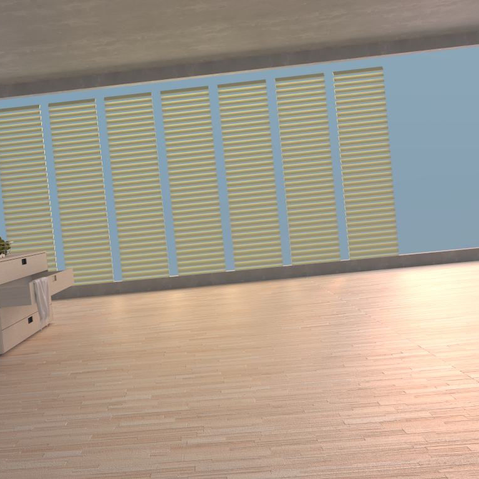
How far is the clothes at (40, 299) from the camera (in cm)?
374.1
